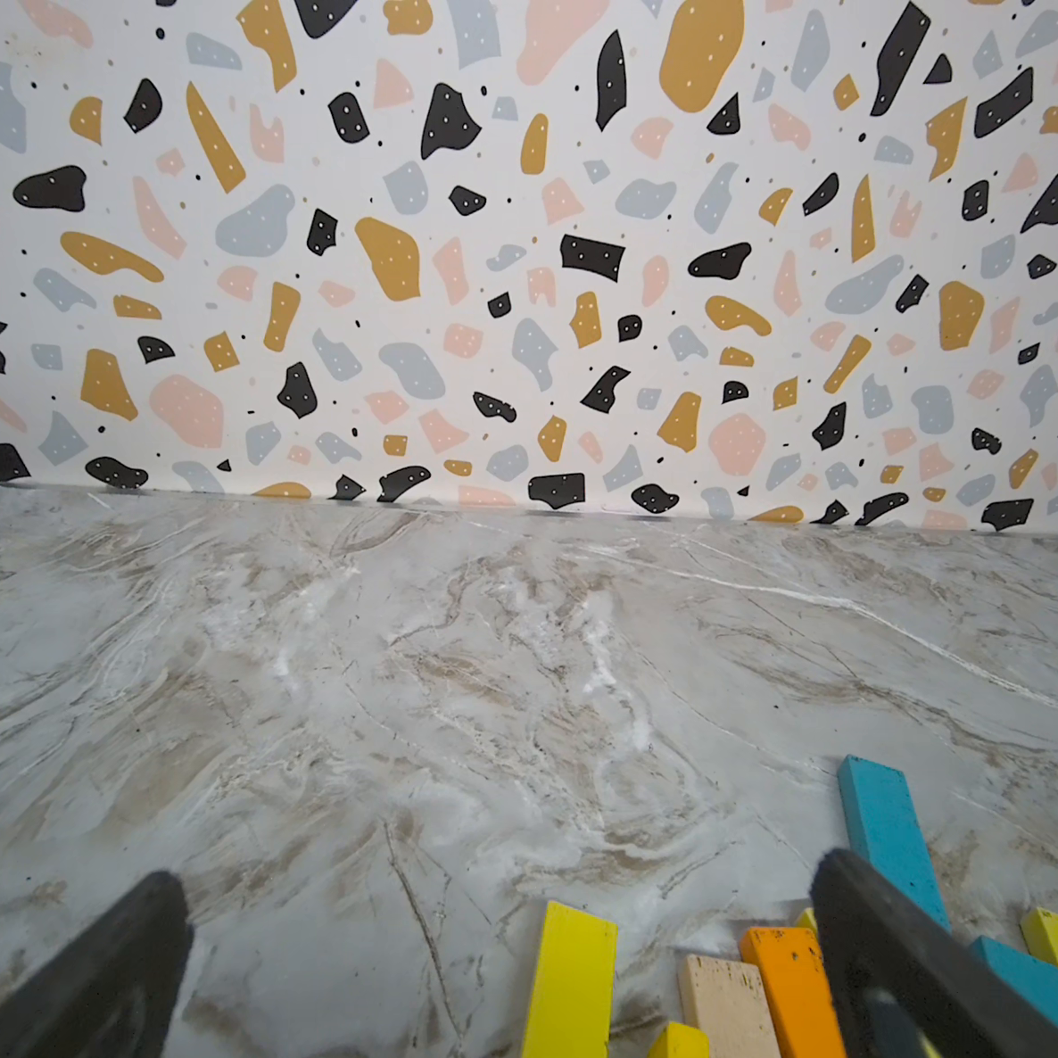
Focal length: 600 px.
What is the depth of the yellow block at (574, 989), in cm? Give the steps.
True size ≈ 3.0 cm
Endpoints: (532, 985), (612, 993)
Size in the image = sqrt((612 - 532)^2 + (993 - 985)^2) = 80 px
Depth = focal length * true size / size in the image = 600 * 3.0 / 80 = 22.5 cm
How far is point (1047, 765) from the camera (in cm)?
36.5
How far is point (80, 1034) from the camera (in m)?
0.072
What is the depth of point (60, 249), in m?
0.436
